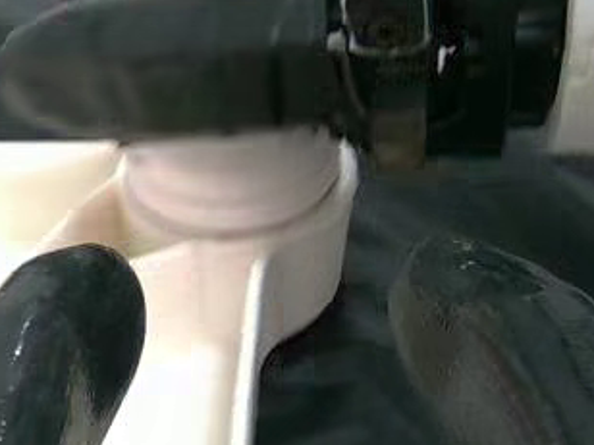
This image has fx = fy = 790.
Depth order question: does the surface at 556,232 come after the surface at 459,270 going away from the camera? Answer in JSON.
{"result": true}
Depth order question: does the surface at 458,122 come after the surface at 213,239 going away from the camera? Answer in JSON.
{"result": false}
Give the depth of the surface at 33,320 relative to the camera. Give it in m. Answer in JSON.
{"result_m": 0.073}
